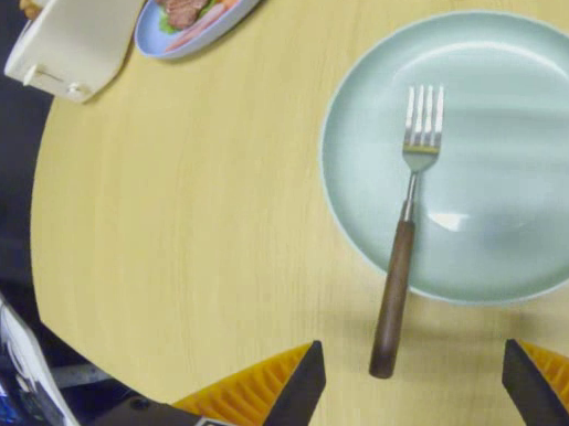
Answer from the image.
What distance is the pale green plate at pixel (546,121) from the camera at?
approx. 17.0 cm
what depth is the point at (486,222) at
approx. 18.7 cm
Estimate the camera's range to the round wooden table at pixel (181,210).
approx. 30.5 cm
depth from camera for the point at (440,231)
approx. 20.0 cm
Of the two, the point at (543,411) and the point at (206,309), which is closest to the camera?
the point at (543,411)
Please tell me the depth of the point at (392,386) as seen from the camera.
approx. 20.9 cm
